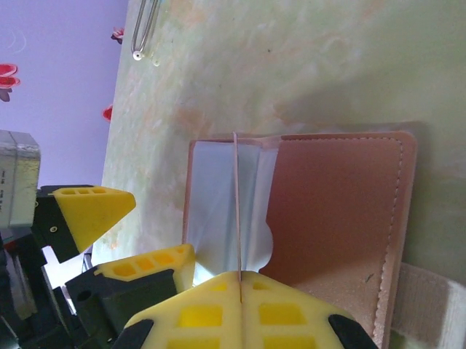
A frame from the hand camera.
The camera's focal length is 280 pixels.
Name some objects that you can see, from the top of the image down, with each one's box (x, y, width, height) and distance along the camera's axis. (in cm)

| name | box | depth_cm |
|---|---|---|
| metal tweezers | [131, 0, 28, 60] | 37.6 |
| brown leather card holder | [241, 132, 175, 216] | 10.4 |
| beige strap | [392, 263, 74, 86] | 8.2 |

